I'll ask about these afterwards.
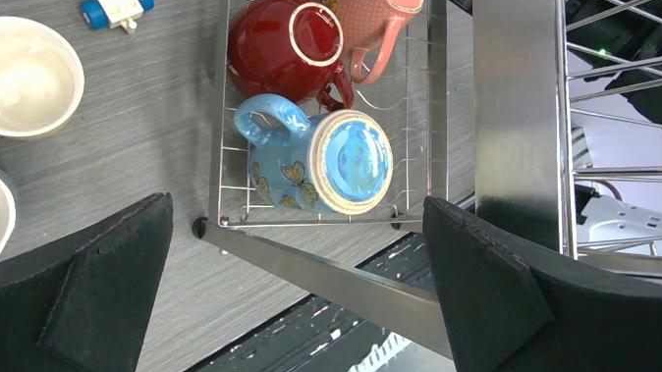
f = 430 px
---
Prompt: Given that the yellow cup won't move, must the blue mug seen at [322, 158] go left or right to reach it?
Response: Left.

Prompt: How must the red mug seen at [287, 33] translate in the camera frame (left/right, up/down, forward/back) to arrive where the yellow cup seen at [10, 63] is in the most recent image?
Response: Left: 22.5 cm, down: 2.6 cm, back: 1.2 cm.

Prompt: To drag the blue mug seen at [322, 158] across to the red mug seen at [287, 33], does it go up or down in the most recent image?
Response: Up.

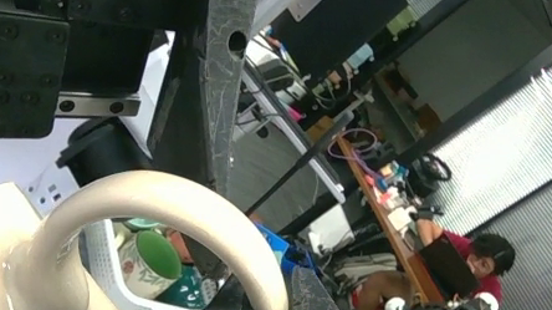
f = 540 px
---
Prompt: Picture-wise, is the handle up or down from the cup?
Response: Up.

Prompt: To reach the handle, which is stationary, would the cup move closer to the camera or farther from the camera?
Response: Closer.

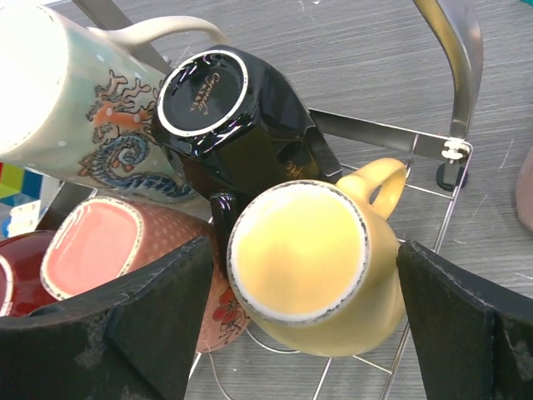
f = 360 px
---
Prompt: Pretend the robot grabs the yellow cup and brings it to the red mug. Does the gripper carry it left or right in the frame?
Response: Left.

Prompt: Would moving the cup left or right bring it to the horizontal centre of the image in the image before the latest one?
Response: Right.

